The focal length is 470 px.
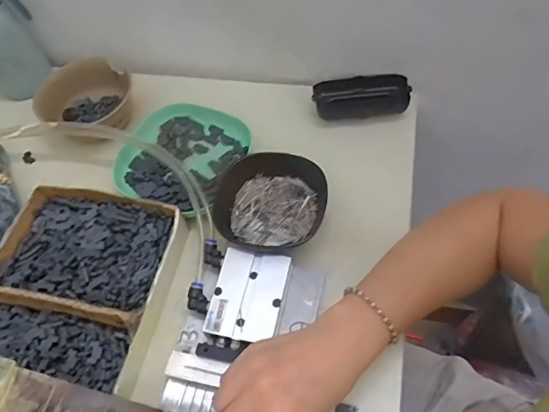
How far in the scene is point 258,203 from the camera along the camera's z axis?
474 millimetres

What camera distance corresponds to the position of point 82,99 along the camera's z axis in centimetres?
59.6

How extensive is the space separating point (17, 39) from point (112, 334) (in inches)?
15.78

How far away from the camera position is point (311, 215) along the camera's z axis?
1.497 feet

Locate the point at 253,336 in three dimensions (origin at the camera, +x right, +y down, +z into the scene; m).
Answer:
(-0.017, 0.111, 0.393)

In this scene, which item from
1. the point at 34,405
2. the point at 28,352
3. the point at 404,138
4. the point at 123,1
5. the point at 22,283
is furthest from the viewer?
the point at 123,1

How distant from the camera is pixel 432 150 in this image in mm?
632

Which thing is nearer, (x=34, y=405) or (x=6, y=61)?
(x=34, y=405)

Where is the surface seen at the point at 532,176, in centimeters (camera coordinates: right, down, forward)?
(33.3, -3.8, 60.1)

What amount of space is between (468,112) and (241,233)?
0.910 ft

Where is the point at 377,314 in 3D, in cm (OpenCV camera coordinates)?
(7.7, 8.1, 34.7)

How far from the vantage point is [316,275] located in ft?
1.48

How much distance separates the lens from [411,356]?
1.912 ft

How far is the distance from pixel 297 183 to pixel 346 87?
0.15 metres

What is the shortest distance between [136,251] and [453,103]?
0.37 m

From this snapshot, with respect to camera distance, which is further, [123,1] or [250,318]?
[123,1]

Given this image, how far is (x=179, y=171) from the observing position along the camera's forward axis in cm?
46.1

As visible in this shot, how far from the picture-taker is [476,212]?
375 millimetres

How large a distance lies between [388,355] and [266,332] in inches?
4.16

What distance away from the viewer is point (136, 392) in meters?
0.41

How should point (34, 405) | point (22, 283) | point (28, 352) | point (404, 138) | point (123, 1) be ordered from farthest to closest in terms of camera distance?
1. point (123, 1)
2. point (404, 138)
3. point (22, 283)
4. point (28, 352)
5. point (34, 405)

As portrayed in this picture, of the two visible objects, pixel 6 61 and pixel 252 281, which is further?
pixel 6 61

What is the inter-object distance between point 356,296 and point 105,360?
0.22 metres
